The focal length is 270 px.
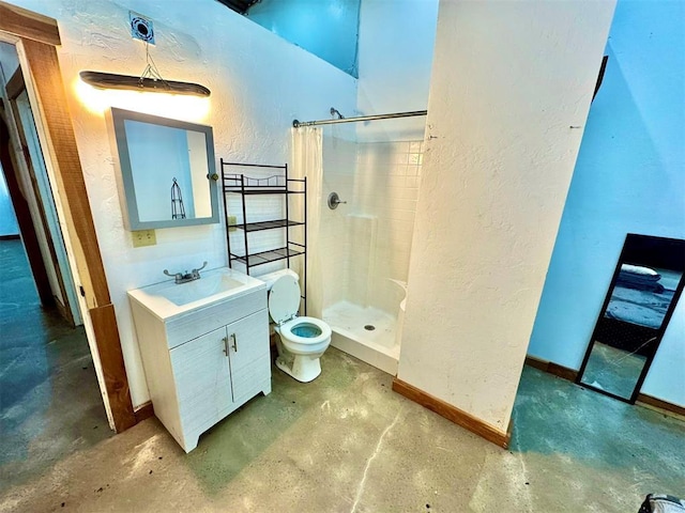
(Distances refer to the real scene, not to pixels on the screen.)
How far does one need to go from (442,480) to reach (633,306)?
1672 mm

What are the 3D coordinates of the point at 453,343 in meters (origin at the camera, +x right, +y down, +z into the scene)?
(0.66, 0.52, 1.61)

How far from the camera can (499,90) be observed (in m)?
1.25

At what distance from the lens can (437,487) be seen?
1.32 m

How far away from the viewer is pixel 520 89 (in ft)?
3.96

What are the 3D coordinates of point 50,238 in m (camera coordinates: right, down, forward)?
(-2.55, -0.15, 2.38)

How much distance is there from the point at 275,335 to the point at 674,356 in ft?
8.95

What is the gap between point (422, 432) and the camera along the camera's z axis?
1615 mm

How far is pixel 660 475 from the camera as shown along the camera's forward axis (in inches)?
55.2

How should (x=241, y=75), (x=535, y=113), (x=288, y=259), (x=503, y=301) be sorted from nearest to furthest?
(x=535, y=113) → (x=503, y=301) → (x=241, y=75) → (x=288, y=259)

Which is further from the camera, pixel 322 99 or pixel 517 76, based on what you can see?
pixel 322 99

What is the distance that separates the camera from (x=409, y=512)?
1220mm

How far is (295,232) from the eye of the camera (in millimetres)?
2326

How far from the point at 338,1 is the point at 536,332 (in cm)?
332

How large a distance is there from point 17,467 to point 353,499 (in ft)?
5.39

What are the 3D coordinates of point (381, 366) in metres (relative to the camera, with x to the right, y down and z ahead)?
(0.31, 0.86, 2.13)

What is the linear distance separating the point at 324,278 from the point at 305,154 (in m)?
1.21

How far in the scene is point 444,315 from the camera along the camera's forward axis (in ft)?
5.24

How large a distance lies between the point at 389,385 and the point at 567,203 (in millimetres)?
1786

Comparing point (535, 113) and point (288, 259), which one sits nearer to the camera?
point (535, 113)

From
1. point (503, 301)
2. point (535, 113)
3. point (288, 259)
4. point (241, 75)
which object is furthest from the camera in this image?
point (288, 259)

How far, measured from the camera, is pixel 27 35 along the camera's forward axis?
1.02 m

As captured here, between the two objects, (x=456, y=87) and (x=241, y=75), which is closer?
(x=456, y=87)
